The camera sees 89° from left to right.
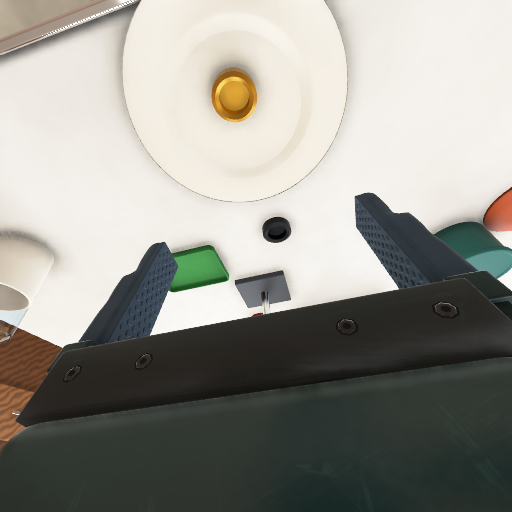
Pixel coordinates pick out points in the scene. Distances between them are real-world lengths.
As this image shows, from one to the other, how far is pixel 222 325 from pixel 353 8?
0.316 m

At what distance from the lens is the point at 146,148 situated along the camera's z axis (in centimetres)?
30.9

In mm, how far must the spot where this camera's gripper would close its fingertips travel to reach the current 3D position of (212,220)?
276

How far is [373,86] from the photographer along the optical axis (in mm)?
287

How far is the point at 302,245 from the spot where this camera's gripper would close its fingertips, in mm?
334

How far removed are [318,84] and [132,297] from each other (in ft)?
0.926

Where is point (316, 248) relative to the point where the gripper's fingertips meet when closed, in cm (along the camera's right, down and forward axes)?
(11.2, -0.1, 33.2)

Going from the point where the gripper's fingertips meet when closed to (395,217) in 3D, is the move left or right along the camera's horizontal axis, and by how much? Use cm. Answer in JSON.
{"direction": "right", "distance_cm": 5.8}

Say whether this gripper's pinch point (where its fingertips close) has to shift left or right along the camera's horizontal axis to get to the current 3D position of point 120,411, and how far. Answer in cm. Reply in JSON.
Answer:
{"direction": "left", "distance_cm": 3.2}

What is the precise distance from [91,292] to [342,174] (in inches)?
21.02

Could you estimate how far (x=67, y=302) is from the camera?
55.8cm

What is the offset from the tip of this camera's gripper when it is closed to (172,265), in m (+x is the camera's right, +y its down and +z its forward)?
(-0.053, 0.019, 0.005)

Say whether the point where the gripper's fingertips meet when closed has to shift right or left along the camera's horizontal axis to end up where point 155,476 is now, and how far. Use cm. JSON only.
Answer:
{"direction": "left", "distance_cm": 1.8}

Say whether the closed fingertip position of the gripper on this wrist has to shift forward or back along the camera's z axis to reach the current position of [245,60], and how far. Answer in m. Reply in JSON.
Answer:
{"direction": "forward", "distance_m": 0.105}

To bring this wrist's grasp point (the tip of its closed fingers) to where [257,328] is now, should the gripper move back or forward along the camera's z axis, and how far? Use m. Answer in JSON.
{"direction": "back", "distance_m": 0.088}

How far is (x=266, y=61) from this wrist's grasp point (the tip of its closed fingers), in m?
0.212

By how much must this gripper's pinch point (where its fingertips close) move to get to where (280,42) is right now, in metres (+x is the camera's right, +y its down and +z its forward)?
(0.022, -0.192, 0.094)

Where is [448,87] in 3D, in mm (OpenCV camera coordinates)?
(220, -193, 294)

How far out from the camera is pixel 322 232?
0.454m

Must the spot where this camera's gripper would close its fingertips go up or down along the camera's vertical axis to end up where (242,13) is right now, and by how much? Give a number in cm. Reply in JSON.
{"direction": "up", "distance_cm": 20.2}
